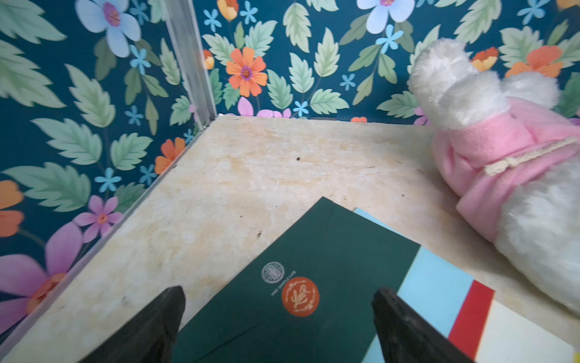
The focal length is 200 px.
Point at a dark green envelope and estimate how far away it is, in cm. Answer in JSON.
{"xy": [335, 248], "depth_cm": 20.6}
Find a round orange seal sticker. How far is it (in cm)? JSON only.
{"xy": [301, 295], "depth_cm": 17.6}
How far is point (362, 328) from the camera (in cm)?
15.7
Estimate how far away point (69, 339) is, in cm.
16.1
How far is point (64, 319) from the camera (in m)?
0.171
